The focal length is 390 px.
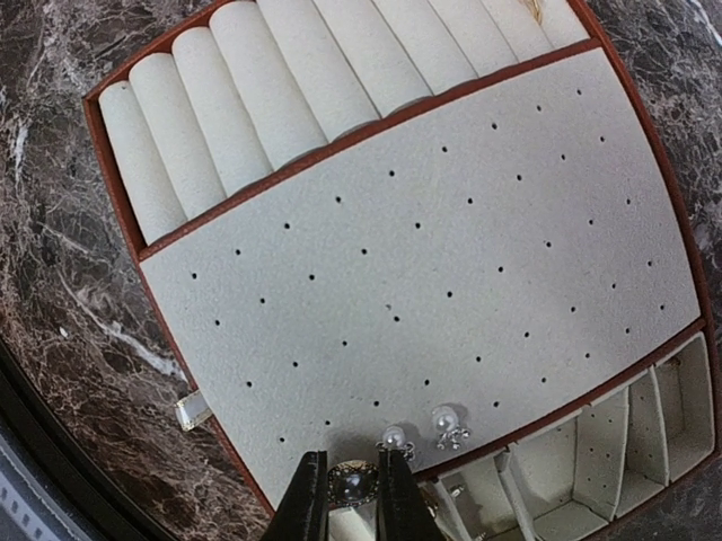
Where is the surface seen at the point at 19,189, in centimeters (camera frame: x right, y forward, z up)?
(-15.1, 12.9, 3.7)

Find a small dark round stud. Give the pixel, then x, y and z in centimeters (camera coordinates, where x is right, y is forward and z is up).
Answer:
(352, 484), at (0.0, 7.6, -4.6)

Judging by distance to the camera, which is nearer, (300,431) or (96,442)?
(300,431)

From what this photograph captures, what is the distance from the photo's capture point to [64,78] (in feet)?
0.40

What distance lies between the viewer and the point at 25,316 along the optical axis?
0.437ft

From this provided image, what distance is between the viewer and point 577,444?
11.0 centimetres

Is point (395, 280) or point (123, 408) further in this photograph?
point (123, 408)

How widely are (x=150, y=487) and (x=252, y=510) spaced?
4.7 cm

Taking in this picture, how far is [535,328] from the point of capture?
0.299 ft

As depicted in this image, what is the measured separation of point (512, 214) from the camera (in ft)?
0.29

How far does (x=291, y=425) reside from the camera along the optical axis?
0.10 m

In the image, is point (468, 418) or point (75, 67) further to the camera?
point (75, 67)

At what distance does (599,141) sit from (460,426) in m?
0.09

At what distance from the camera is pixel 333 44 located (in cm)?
9.1

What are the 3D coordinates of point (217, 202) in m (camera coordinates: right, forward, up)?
(-0.036, 0.099, 0.019)

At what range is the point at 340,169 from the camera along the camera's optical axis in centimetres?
9.2

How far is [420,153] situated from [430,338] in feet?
0.15

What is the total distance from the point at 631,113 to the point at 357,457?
12.4 cm
